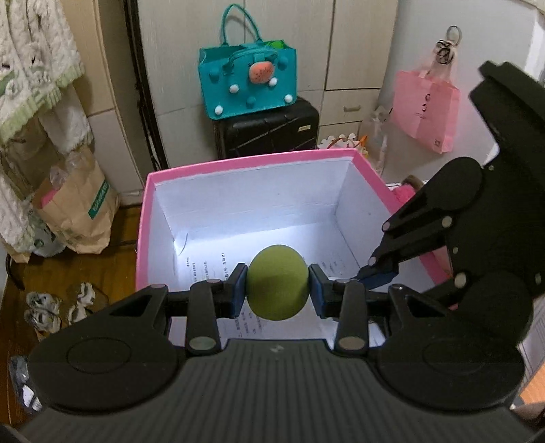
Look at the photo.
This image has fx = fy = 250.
[request] Give me the range from the camera to the spot at pixel <367, 247>. Answer in inches. Round it. Digits only.
[reply] 10
[request] Need depth of the spot at pixel <345, 239> from the camera. Answer in inches. Round it. Digits only.
[reply] 12
[request] The spot at pixel <448, 155> vs the spot at pixel <182, 238>: how much deeper into the scene is the first, in inches? Round it. Digits only.
[reply] 22
[request] Estimate the true distance between the spot at pixel <93, 107> and the spot at pixel <345, 239>. Answer in inches. Round it. Digits only.
[reply] 41
